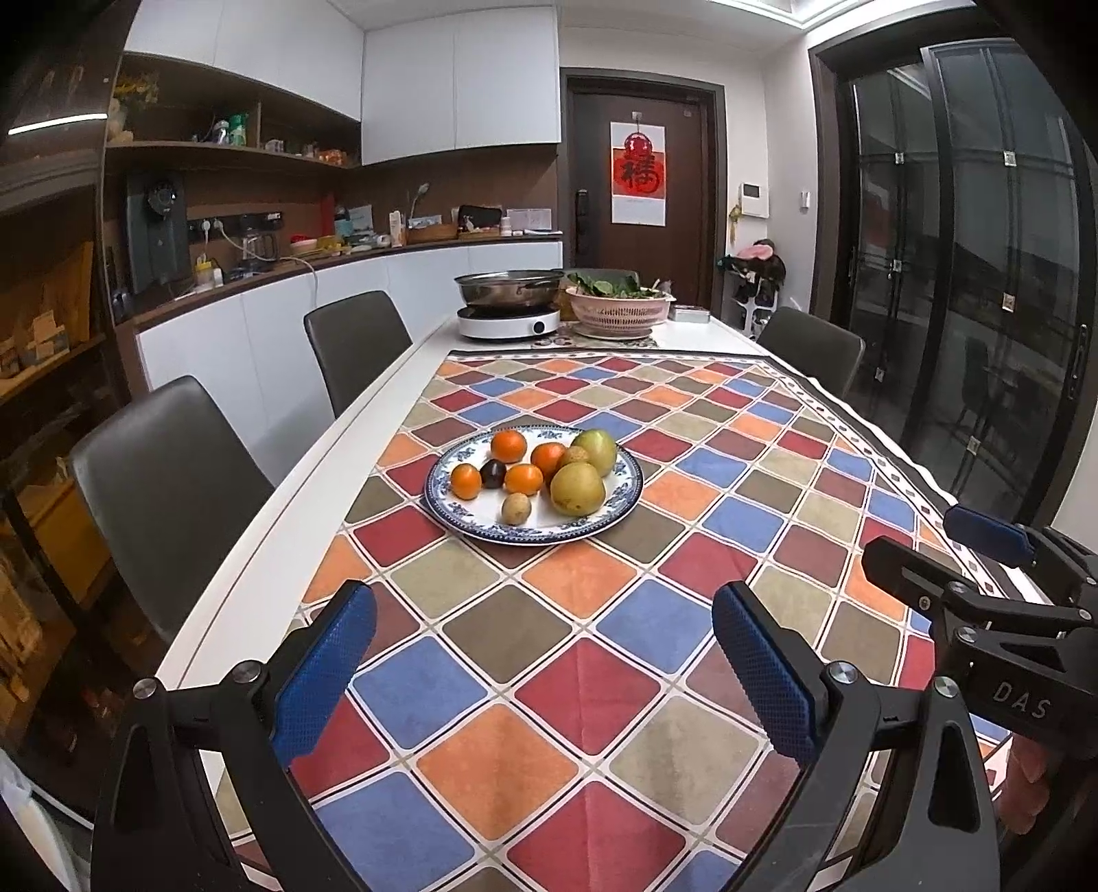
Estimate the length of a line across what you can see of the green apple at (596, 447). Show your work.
Real size ≈ 4.8 cm
Opposite edges: (581, 431), (614, 465)
Size in the image = sqrt((614 - 581)^2 + (465 - 431)^2) = 47 px
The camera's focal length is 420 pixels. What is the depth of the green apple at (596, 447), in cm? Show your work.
Depth = focal length * real size / size in the image = 420 * 4.8 / 47 = 42.9 cm
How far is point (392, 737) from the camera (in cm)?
20.4
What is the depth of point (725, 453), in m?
0.48
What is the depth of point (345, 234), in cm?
193.8
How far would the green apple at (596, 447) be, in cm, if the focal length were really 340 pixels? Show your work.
Depth = focal length * real size / size in the image = 340 * 4.8 / 47 = 34.7 cm
